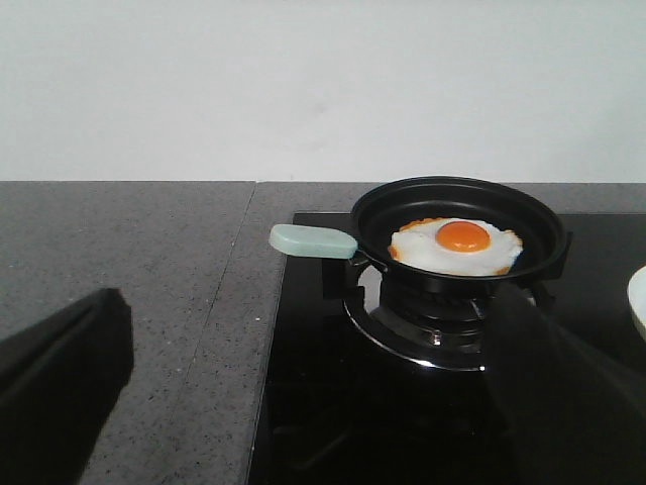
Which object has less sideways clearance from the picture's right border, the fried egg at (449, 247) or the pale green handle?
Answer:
The fried egg
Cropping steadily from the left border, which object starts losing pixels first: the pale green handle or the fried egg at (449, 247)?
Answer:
The pale green handle
